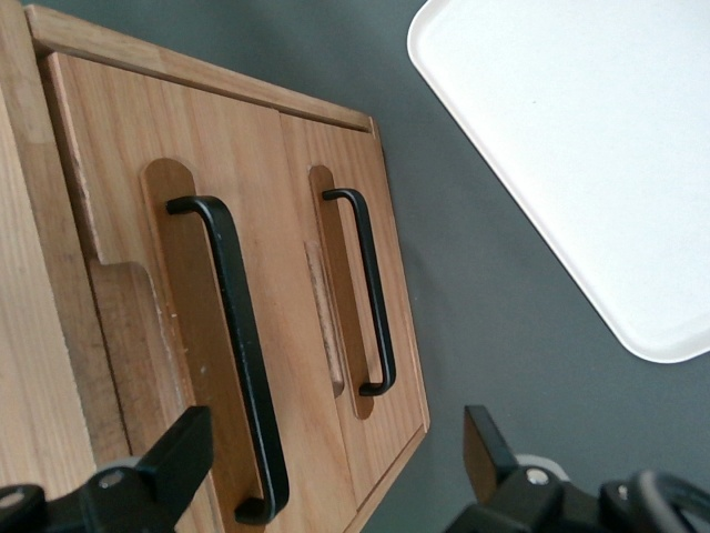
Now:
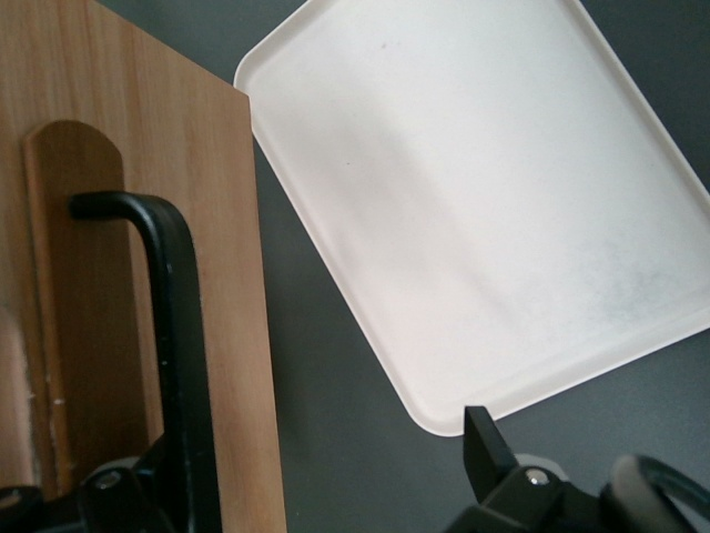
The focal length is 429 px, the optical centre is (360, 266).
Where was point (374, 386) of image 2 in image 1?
[577, 320]
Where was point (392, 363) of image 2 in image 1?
[597, 295]
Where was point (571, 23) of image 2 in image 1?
out of view
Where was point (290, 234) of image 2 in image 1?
[475, 181]
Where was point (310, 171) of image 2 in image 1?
[493, 115]
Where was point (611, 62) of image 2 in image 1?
out of view
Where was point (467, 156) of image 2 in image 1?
[677, 69]
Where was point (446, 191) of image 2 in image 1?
[652, 111]
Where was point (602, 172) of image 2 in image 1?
out of view
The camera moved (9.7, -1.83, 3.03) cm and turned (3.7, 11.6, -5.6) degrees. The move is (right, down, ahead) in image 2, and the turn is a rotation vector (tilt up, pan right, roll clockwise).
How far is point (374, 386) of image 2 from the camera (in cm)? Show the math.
Same point in image 1: (577, 320)
Lens distortion: small
Corrected for the turn = (577, 320) rotated by (-3.7, -11.6, 5.6) degrees = (472, 359)
Parallax in x = 472 - 374 = 98 px
Pixels from centre = 472 - 360 = 112 px
Depth = (focal length * move right - pixels from centre * move ahead) / parallax = (429 * 9.7 - 112 * 3.03) / 98 = (4161.3 - 339.36) / 98 = 3821.94 / 98 = 39.0 cm
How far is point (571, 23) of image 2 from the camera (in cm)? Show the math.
Same point in image 1: out of view, so can't triangulate
Estimated depth ≈ 31.4 cm
